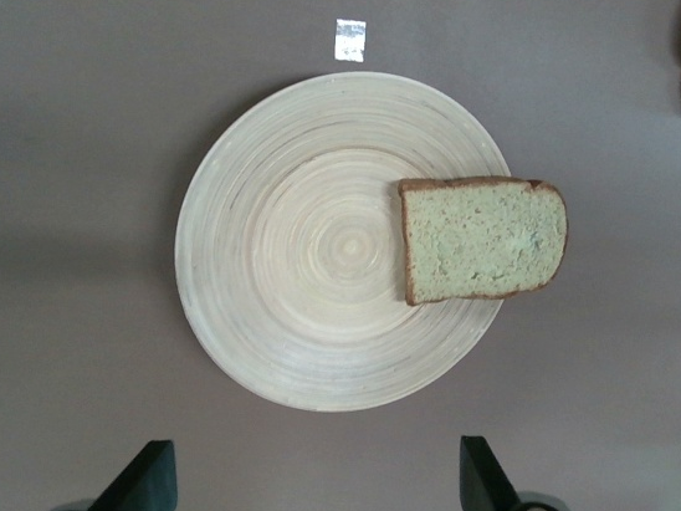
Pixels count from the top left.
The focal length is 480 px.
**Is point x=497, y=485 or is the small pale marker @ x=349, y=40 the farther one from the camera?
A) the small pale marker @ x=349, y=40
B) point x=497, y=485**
A

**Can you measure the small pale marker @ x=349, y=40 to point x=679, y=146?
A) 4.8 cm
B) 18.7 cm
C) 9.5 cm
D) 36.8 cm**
D

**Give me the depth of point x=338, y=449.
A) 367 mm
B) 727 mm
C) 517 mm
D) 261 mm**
C

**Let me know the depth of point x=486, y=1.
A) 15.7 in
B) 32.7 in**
A

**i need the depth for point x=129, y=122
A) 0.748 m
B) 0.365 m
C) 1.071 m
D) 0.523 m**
B

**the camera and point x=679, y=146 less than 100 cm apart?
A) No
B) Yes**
B

